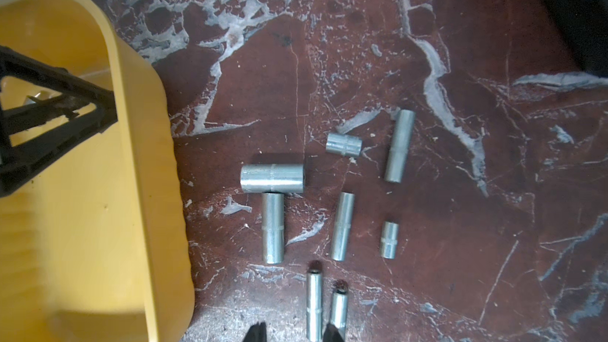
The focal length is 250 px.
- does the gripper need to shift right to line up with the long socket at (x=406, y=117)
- yep
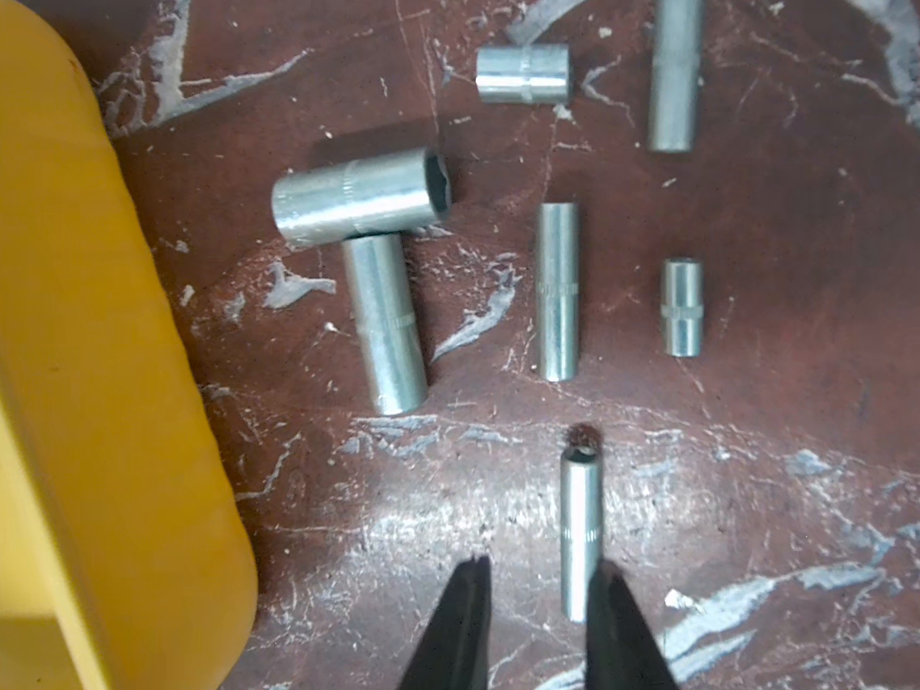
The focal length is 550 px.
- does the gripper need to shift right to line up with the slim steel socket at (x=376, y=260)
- nope
